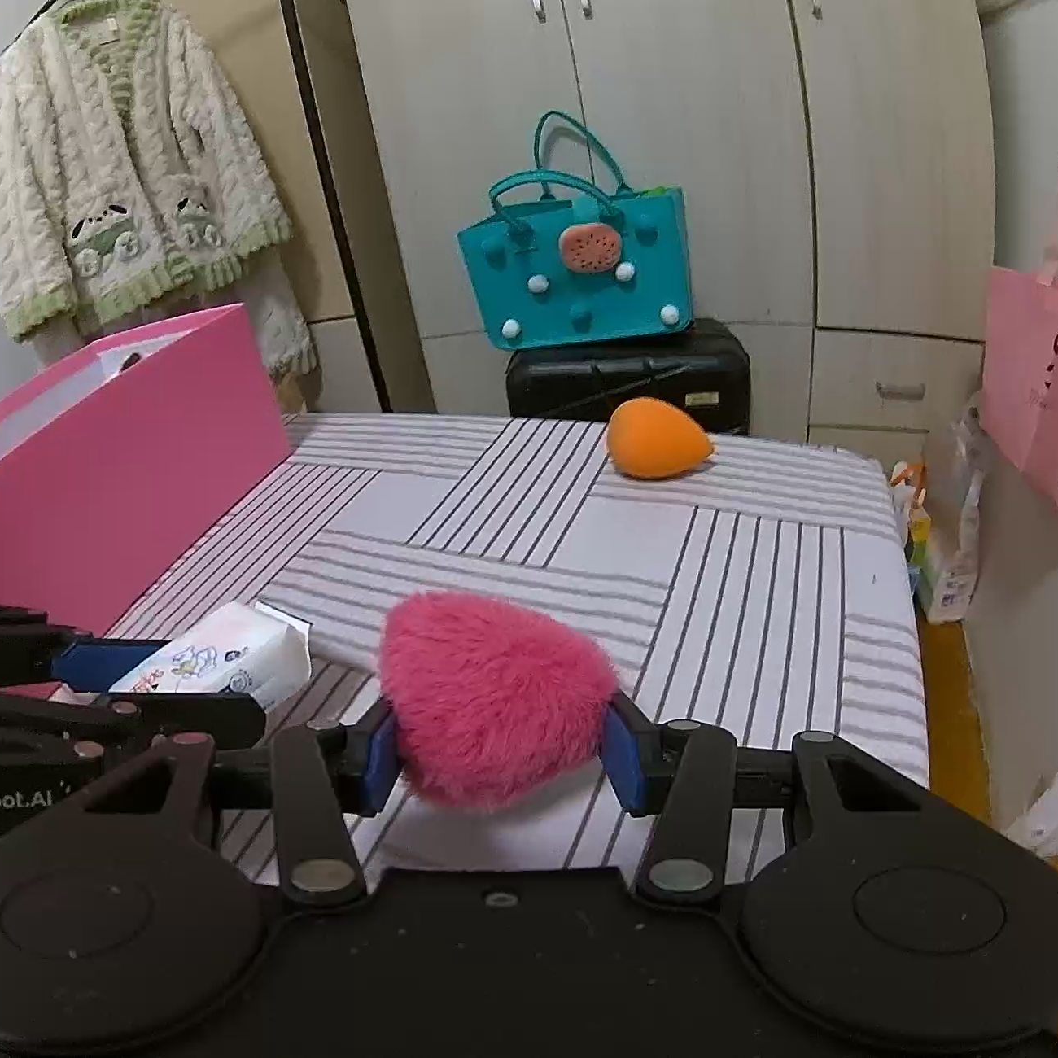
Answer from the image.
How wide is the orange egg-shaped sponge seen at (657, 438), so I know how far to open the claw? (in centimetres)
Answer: 5.2 centimetres.
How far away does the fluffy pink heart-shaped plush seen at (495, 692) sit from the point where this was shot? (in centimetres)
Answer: 12.3 centimetres.
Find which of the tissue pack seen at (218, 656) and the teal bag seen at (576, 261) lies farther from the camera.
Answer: The teal bag.
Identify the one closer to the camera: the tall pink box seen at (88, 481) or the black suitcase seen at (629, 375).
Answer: The tall pink box.
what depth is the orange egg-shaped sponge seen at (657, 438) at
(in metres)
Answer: 0.284 metres.
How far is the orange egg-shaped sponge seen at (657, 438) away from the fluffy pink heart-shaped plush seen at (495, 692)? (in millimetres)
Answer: 199 millimetres.
